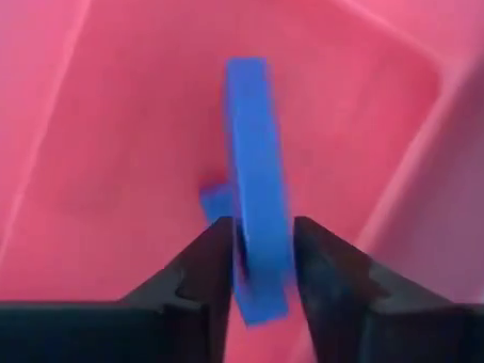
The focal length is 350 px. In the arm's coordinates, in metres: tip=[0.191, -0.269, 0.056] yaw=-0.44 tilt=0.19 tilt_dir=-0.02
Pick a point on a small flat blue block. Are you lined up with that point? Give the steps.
Small flat blue block: pixel (253, 182)
Going straight down, the gripper lands at: (266, 233)
Error right in the picture ≈ -0.007 m
Error up in the picture ≈ 0.020 m
Picture right, in the arm's axes = (cos(yaw), sin(yaw)) = (cos(-0.44), sin(-0.44)) = (0.905, -0.426)
Picture up, in the arm's axes = (-sin(yaw), cos(yaw)) = (0.426, 0.905)
Move = error right · picture right + error up · picture up = -0.007 · (0.905, -0.426) + 0.020 · (0.426, 0.905) = (0.002, 0.021) m
Target = tip + move = (0.191, -0.269) + (0.002, 0.021) = (0.193, -0.248) m
Length of the move = √(0.002² + 0.021²) = 0.021 m
Lined up (within 0.02 m)? 0.021 ≥ 0.02, so no
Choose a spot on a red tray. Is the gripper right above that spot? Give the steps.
Red tray: pixel (52, 139)
Going straight down, the gripper lands at: (266, 233)
Error right in the picture ≈ -0.083 m
Error up in the picture ≈ 0.021 m
Picture right, in the arm's axes = (cos(yaw), sin(yaw)) = (cos(-0.44), sin(-0.44)) = (0.905, -0.426)
Picture up, in the arm's axes = (-sin(yaw), cos(yaw)) = (0.426, 0.905)
Move = error right · picture right + error up · picture up = -0.083 · (0.905, -0.426) + 0.021 · (0.426, 0.905) = (-0.066, 0.054) m
Target = tip + move = (0.191, -0.269) + (-0.066, 0.054) = (0.125, -0.215) m
Length of the move = √((-0.066)² + 0.054²) = 0.085 m
Lined up (within 0.02 m)? 0.085 ≥ 0.02, so no
